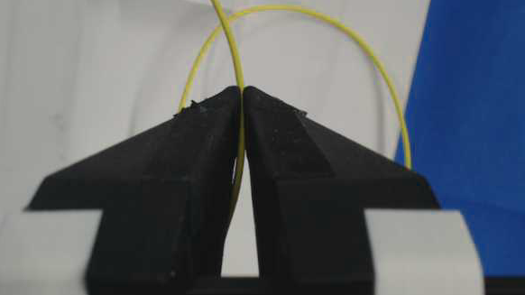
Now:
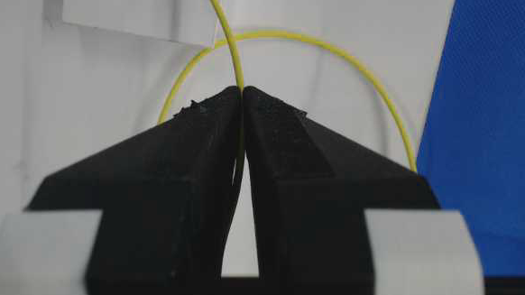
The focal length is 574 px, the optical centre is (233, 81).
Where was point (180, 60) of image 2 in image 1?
[203, 28]
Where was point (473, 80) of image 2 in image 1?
[450, 59]
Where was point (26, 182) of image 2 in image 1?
[61, 133]
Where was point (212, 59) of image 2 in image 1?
[230, 28]
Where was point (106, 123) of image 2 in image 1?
[136, 80]
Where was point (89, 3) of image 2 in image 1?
out of view
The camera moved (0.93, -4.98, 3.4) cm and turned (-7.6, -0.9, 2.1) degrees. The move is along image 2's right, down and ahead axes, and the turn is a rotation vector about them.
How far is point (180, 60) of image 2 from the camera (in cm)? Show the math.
Match in image 1: (203, 28)
Lens distortion: small
With the camera's turn undone = (203, 28) rotated by (7.6, 0.9, -2.1) degrees = (208, -49)
Disparity in y = -49 - 60 = -109 px
Pixels from centre = -49 - 81 = -130 px
Depth = (focal length × move down - pixels from centre × move ahead) / disparity = (574 × (-4.98) - (-130) × 3.4) / (-109) = (-2858.52 - (-442)) / (-109) = -2416.52 / (-109) = 22.2 cm
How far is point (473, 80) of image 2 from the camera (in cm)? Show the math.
Match in image 1: (450, 59)
Lens distortion: small
With the camera's turn undone = (450, 59) rotated by (7.6, 0.9, -2.1) degrees = (461, -27)
Disparity in y = -27 - 80 = -107 px
Pixels from centre = -27 - 81 = -108 px
Depth = (focal length × move down - pixels from centre × move ahead) / disparity = (574 × (-4.98) - (-108) × 3.4) / (-107) = (-2858.52 - (-367.2)) / (-107) = -2491.32 / (-107) = 23.3 cm
